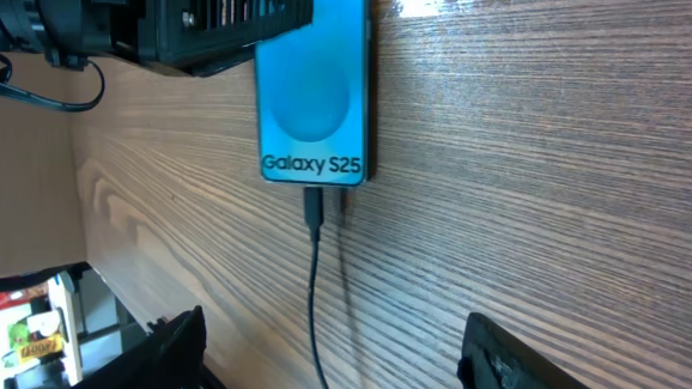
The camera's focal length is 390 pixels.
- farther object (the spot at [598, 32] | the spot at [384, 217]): The spot at [384, 217].
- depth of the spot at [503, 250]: 177 mm.
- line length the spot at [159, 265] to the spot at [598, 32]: 500 mm.
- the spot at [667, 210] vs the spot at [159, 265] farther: The spot at [159, 265].
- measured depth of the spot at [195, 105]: 354 mm.
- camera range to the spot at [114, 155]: 548 mm.
